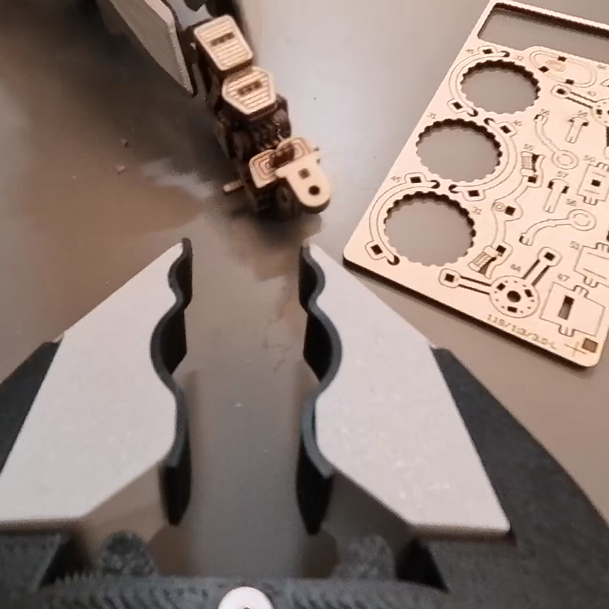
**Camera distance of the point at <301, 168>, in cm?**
16.5 centimetres from the camera.

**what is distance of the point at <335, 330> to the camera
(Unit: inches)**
Roughly 3.9 inches from the viewpoint.

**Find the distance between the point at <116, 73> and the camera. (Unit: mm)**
230 millimetres or so.

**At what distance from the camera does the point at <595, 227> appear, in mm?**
I'd estimate 191 millimetres.

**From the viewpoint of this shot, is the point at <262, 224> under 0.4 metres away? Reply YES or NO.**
YES

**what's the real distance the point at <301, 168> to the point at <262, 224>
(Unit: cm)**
Around 3.6 centimetres, point to point.

